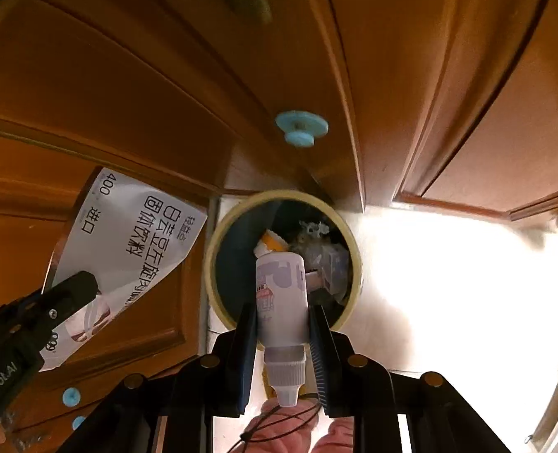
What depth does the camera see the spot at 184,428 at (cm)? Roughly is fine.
5
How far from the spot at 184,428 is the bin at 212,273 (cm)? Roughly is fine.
34
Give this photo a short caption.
Gripper holding a bottle over a bin
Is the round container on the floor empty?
No, there are things in it.
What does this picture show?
A black gripper holds a pale plastic bottle above a round bin with some trash in it, next to brown wooden cabinets on a shiny light floor.
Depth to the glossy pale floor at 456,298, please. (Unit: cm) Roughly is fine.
45
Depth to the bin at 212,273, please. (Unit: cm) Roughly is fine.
38
